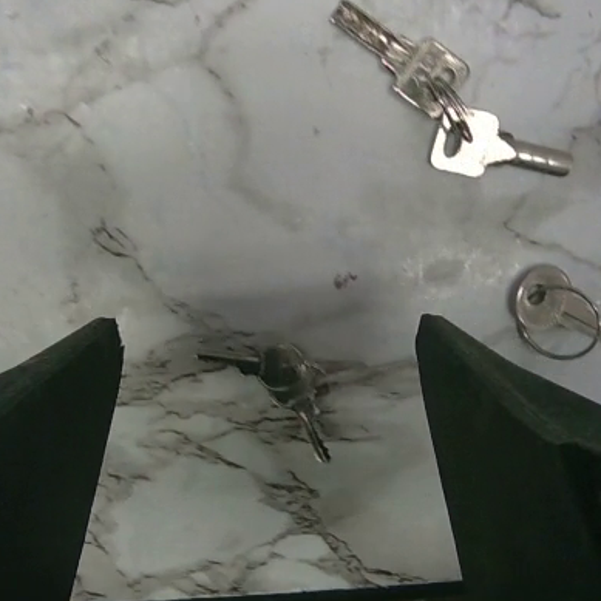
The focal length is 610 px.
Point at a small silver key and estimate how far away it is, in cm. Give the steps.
Pixel: (421, 65)
Edges: (336, 6), (458, 97)
Size in the image = √((458 - 336)² + (97 - 6)²) = 152 px
Real size ≈ 4.2 cm
Distance = focal length × real size / size in the image = 610 × 4.2 / 152 = 16.9 cm
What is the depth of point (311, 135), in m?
0.173
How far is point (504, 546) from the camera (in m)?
0.080
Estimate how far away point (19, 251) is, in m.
0.178
